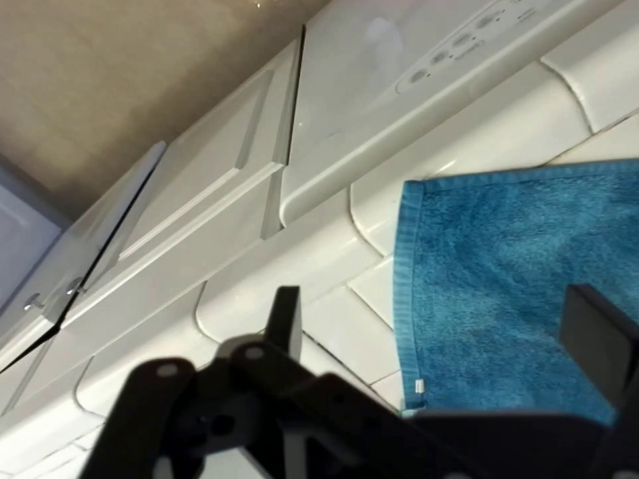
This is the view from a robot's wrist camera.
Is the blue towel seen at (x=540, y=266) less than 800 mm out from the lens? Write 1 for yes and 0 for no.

1

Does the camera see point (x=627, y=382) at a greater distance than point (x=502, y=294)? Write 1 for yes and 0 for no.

0

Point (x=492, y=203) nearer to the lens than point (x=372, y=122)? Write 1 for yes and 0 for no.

1

